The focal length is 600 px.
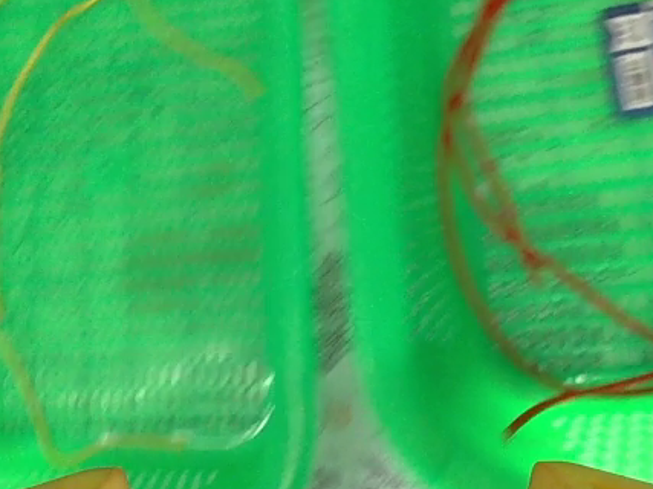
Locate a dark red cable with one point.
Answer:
[513,228]

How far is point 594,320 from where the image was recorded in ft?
0.851

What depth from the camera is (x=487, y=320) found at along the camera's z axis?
268 millimetres

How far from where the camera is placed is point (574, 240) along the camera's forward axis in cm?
26.6

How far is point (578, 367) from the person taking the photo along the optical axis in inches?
10.12

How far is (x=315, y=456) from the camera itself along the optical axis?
0.910ft

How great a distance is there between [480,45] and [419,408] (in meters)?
0.186

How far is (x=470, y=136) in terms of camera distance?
28.2cm

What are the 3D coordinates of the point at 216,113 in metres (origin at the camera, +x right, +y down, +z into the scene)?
(-0.058, -0.069, 0.316)

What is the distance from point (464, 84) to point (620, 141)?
75 millimetres

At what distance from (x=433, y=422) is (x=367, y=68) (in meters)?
0.119

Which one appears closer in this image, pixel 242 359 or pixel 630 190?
pixel 630 190

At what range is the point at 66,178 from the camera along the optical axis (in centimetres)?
33.2

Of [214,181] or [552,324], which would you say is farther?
[214,181]

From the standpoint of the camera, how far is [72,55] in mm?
343

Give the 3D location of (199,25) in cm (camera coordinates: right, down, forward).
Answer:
(-6.9, -11.9, 32.6)

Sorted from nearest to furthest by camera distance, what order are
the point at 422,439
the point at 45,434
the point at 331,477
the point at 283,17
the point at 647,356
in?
1. the point at 422,439
2. the point at 283,17
3. the point at 647,356
4. the point at 331,477
5. the point at 45,434

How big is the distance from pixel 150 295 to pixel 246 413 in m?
0.080

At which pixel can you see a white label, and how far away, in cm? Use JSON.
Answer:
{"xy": [644, 60], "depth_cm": 27.0}
